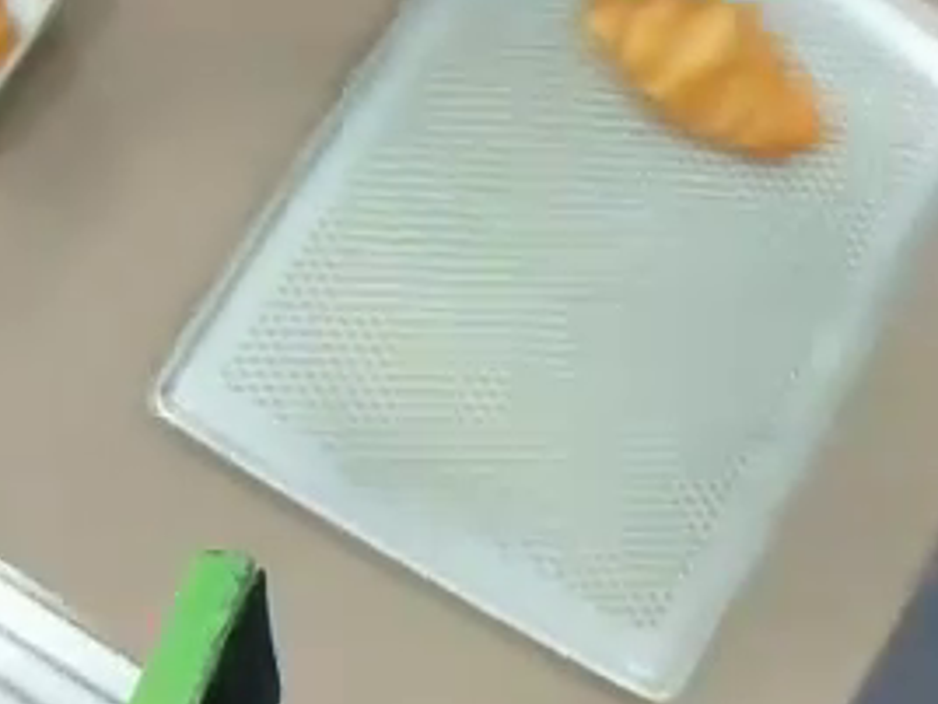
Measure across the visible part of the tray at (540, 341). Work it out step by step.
Actual size ~ 30.4 cm
Opposite edges: (350, 84), (851, 379)
Size in the image = sqrt((851 - 350)**2 + (379 - 84)**2) = 581 px
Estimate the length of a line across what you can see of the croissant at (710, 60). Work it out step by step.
Actual size ~ 6.9 cm
Opposite edges: (658, 112), (755, 16)
Size in the image = sqrt((755 - 658)**2 + (112 - 16)**2) = 136 px
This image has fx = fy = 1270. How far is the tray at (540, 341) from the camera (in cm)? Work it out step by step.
Distance from the camera = focal length * actual size / size in the image = 1270 * 30.4 / 581 = 66.5 cm
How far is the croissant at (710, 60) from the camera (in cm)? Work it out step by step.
Distance from the camera = focal length * actual size / size in the image = 1270 * 6.9 / 136 = 64.4 cm
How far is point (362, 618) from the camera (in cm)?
60.7
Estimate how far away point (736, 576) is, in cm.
64.3
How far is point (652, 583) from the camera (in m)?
0.639
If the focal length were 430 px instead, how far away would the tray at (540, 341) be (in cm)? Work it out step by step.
Distance from the camera = focal length * actual size / size in the image = 430 * 30.4 / 581 = 22.5 cm
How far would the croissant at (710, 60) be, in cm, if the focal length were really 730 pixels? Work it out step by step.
Distance from the camera = focal length * actual size / size in the image = 730 * 6.9 / 136 = 37.0 cm
